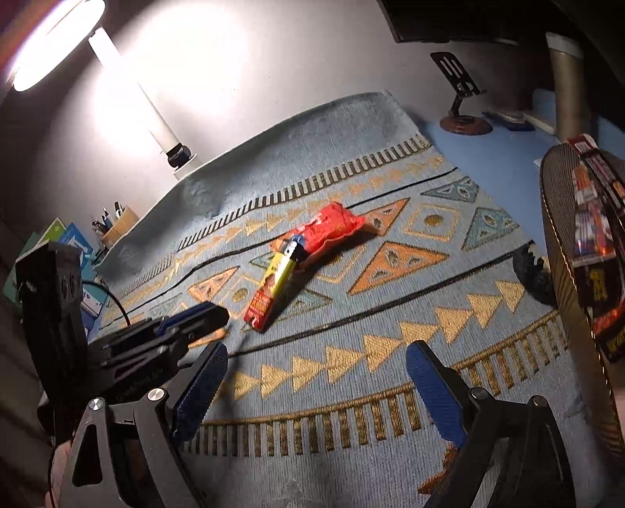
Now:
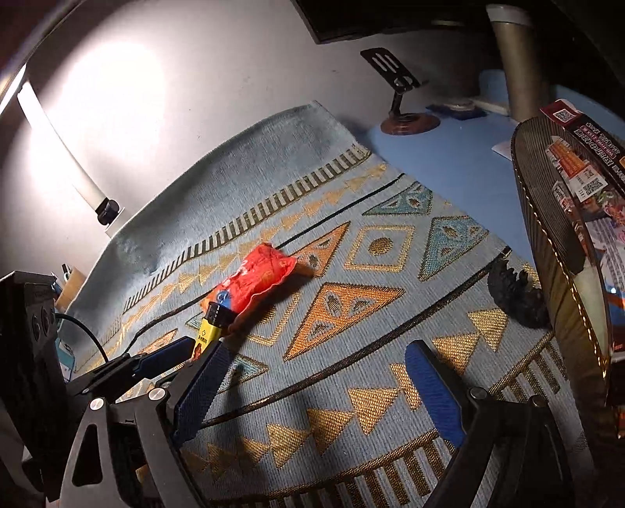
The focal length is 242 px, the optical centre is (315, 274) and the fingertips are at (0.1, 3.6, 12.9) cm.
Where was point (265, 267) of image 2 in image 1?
[338, 220]
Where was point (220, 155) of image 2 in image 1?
[297, 122]
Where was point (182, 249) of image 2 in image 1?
[249, 199]
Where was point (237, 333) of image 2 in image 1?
[306, 271]
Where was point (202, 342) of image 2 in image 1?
[276, 272]
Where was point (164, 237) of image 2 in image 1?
[232, 186]
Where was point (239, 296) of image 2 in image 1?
[313, 240]
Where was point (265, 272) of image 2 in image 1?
[338, 224]
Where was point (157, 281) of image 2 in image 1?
[220, 224]
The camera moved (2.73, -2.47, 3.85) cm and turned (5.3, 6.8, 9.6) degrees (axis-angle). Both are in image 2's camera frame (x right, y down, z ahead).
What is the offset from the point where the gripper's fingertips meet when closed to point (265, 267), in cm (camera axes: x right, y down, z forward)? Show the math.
Same point in image 1: (338, 220)
Lens distortion: small
Corrected for the turn = (338, 220) rotated by (-5.3, -6.8, -9.6) degrees = (302, 242)
Shift in x = 302 - 265 = 37 px
Pixels from centre = 302 - 315 = -13 px
Depth = (focal length × move right - pixels from centre × move ahead) / shift = (242 × 2.73 - (-13) × 3.85) / 37 = (660.66 - (-50.05)) / 37 = 710.71 / 37 = 19.2 cm
Right of the camera = (x - centre x) × depth / focal length = (265 - 315) × 19.2 / 242 = -4.0 cm
Down from the camera = (y - centre y) × depth / focal length = (267 - 274) × 19.2 / 242 = -0.6 cm
Offset = (right, down, depth) - fingertips = (-4.0, -0.6, 19.2) - (0.1, 3.6, 12.9) = (-4.1, -4.2, 6.3) cm
Is that point where the fingertips would close? no
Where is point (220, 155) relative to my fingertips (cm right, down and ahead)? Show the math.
Same point in image 1: (297, 122)
Lens distortion: too large to triangulate
Depth by eye ≈ 25.4 cm
Right of the camera ≈ -11.7 cm
Down from the camera ≈ -14.6 cm
Offset = (right, down, depth) - fingertips = (-11.7, -14.6, 25.4) - (0.1, 3.6, 12.9) = (-11.8, -18.2, 12.5) cm
Is that point where the fingertips would close? no
